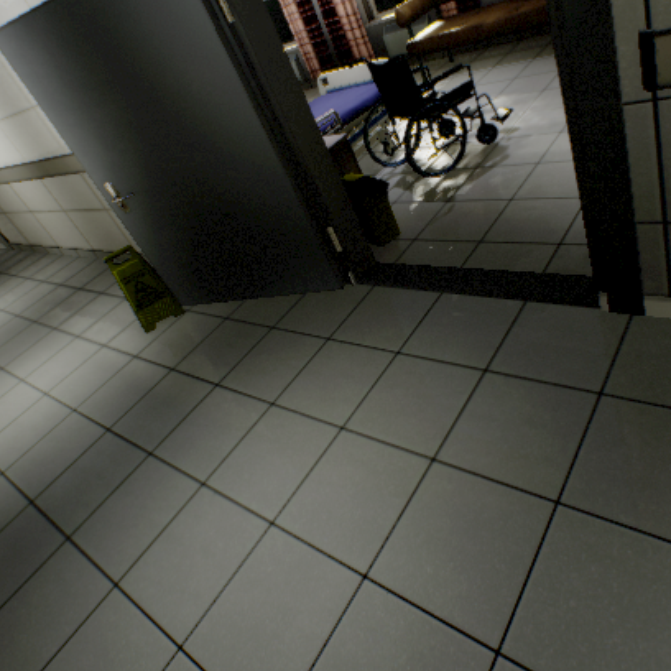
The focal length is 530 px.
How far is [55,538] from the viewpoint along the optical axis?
2.74 m

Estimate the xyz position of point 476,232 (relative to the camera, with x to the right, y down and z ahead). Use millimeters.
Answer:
(912, -672, 3281)

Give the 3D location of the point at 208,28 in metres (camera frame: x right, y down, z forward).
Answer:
(-0.61, -1.49, 2.45)

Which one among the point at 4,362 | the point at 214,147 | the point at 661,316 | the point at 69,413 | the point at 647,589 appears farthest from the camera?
the point at 4,362

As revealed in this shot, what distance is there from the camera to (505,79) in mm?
5346

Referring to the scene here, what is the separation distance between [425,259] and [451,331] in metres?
0.77

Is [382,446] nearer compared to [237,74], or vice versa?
[382,446]

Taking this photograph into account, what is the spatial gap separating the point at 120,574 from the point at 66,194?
420 centimetres

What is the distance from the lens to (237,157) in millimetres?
2923

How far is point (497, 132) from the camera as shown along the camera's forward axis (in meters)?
4.15

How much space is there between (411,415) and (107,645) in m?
1.45

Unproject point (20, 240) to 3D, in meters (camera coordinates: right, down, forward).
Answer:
(-4.34, -1.36, 7.52)

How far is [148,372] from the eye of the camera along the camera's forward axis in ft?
11.8

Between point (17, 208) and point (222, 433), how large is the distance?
5.42 metres

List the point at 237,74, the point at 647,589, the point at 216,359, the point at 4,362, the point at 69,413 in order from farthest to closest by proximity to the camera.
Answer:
1. the point at 4,362
2. the point at 69,413
3. the point at 216,359
4. the point at 237,74
5. the point at 647,589

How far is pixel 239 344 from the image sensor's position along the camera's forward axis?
3.41m

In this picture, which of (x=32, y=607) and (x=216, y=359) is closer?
(x=32, y=607)

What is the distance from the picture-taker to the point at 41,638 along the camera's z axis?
2.32 m

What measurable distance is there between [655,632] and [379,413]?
1.29 m

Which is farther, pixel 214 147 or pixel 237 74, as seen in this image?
pixel 214 147

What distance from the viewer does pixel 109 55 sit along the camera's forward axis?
9.06 feet

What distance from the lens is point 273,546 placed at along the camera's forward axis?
85.3 inches

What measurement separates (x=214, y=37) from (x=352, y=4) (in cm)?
588
